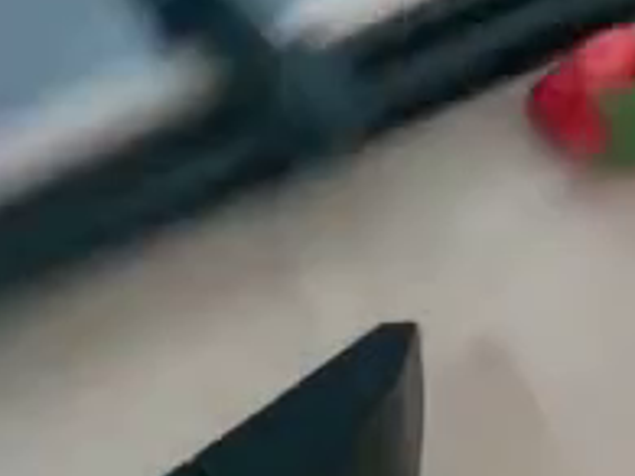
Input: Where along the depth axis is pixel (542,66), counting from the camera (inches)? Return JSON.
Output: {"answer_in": 9.9}
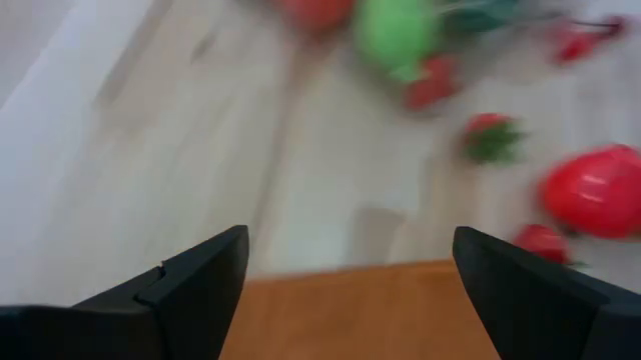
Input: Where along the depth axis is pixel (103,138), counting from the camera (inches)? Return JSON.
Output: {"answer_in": 7.7}
